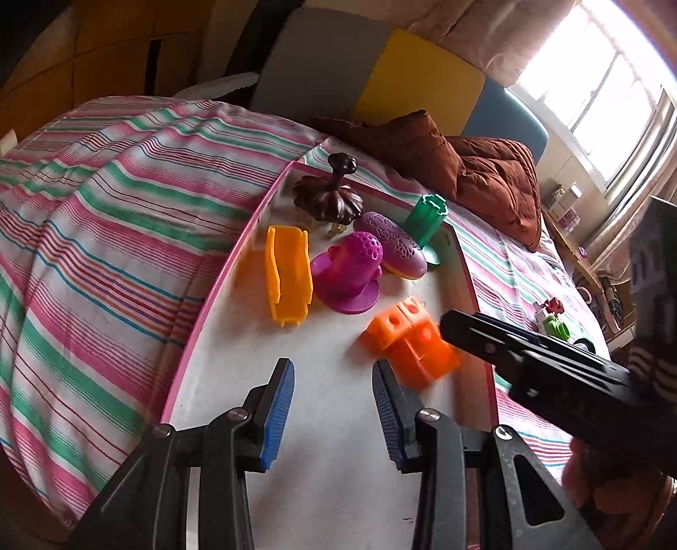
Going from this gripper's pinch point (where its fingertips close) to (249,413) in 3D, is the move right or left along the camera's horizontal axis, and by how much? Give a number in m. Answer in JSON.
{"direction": "left", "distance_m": 0.028}

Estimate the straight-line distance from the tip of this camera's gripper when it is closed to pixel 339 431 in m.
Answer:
0.043

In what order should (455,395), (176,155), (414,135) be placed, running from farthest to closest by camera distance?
(414,135)
(176,155)
(455,395)

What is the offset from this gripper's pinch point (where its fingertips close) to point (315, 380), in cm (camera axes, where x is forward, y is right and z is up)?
(1.7, -1.0, -1.5)

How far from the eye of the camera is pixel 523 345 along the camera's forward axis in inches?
3.57

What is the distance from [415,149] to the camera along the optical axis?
338 millimetres

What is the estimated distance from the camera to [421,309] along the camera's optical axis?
7.00 inches

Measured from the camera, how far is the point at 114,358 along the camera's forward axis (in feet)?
0.365

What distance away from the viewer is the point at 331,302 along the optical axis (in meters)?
0.182

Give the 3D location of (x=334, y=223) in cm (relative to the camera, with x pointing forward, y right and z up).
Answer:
(20.9, 0.1, 5.9)

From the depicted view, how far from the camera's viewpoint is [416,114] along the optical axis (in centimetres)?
31.8

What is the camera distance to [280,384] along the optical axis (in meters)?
0.095

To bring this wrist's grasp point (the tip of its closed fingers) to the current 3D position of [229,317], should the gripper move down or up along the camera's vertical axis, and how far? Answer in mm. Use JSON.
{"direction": "up", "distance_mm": 21}

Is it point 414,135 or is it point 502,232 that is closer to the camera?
point 414,135

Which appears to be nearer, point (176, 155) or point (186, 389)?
point (186, 389)

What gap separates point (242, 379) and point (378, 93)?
940 millimetres

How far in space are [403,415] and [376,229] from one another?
164mm

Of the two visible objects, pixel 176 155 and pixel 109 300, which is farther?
pixel 176 155

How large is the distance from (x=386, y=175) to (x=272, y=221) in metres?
0.236

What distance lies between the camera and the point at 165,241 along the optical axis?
17.0cm

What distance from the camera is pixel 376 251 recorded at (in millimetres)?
167

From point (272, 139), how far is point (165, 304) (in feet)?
0.912

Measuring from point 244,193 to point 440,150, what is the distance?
0.302 m

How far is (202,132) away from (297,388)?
0.345 meters

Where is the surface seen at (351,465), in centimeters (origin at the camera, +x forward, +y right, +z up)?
(12.3, 1.0, -9.6)

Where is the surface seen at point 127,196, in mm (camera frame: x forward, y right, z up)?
(181, -200, 96)

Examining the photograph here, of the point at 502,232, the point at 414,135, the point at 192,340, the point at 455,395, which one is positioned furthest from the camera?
the point at 502,232
